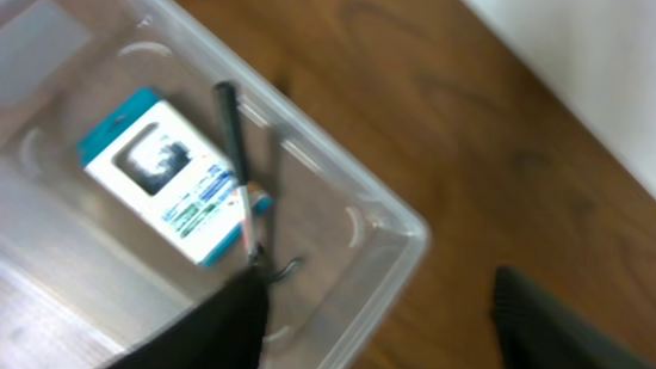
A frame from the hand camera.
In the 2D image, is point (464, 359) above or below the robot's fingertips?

below

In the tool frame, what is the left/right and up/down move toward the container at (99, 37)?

left 24.6 centimeters / up 2.5 centimeters

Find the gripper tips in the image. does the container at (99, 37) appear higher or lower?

higher

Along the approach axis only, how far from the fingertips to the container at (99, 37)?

27.5 centimeters

